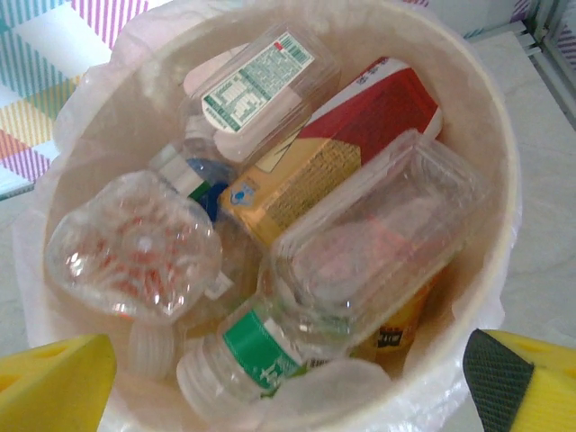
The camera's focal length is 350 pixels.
viewer distance to the thin liner near x=333, y=396: 13 cm
depth reading for the spot at x=193, y=70: 27 cm
the white printed label near x=256, y=85 distance from lens: 22 cm
depth of the green label near x=261, y=351: 15 cm
nearer to lens (the spot at x=405, y=398 / the spot at x=70, y=39): The spot at x=405, y=398
